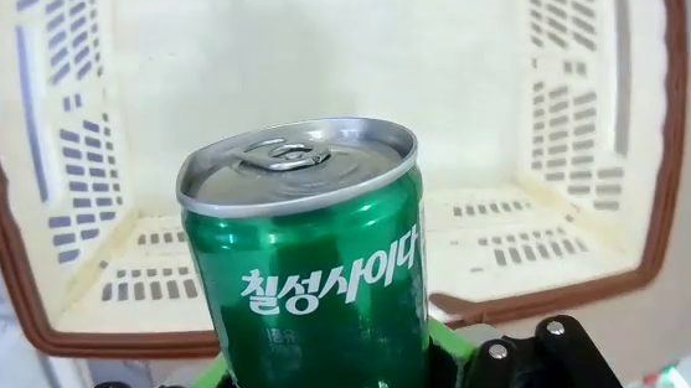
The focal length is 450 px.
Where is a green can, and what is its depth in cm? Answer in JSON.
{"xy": [304, 270], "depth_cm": 8.4}
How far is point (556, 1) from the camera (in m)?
0.295
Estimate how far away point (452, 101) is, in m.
0.382
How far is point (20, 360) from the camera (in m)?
1.199
